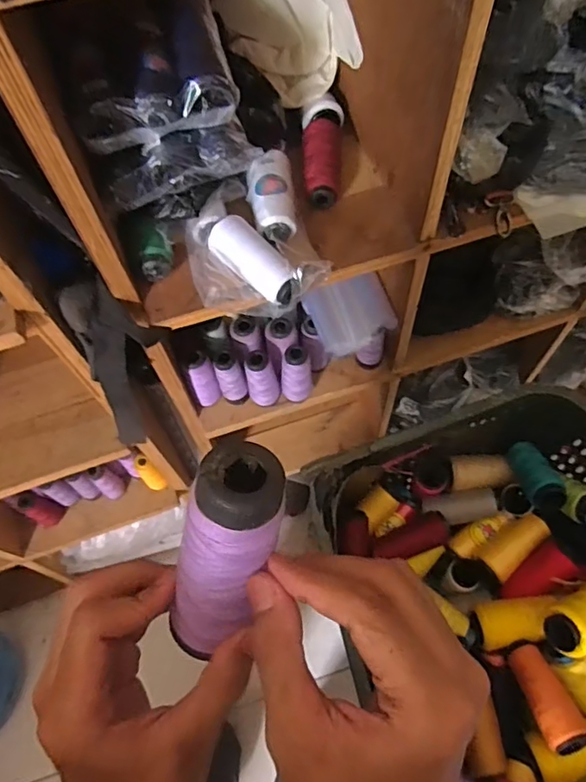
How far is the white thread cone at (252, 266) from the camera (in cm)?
55.5
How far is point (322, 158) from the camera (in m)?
0.622
